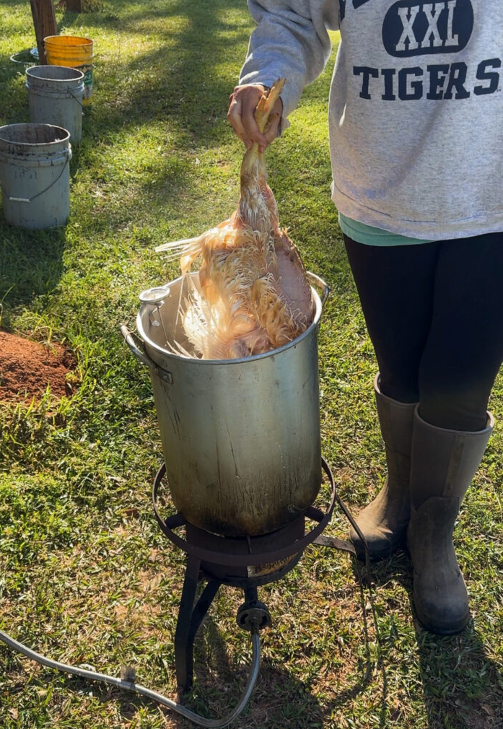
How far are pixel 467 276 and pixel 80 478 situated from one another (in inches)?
70.9

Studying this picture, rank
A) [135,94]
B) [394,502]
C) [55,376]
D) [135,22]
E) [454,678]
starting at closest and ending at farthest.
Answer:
[454,678] < [394,502] < [55,376] < [135,94] < [135,22]

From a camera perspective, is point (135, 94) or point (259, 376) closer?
point (259, 376)

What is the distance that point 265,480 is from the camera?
1.74m

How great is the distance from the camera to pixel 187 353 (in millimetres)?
1790

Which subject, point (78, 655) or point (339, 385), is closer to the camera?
point (78, 655)

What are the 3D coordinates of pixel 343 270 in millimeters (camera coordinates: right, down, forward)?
(602, -613, 4167)

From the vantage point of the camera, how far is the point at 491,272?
5.53 ft

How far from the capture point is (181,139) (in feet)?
19.8

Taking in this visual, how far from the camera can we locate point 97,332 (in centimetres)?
350

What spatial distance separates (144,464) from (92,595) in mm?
646

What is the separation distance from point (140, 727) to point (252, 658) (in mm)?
399

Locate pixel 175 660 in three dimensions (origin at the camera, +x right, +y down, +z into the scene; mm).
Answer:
(-235, 920, 1988)

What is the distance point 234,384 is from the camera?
1576 mm

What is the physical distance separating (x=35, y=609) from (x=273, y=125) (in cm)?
179

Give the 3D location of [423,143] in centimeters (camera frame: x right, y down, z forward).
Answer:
(43, -55, 160)

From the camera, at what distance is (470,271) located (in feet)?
5.56

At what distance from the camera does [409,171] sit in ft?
5.41

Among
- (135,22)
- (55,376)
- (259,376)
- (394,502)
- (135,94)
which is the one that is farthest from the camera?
(135,22)

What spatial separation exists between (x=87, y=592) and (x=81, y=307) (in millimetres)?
1814

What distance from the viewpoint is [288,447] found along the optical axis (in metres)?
1.75

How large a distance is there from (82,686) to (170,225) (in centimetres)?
327

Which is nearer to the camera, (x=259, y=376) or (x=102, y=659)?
(x=259, y=376)
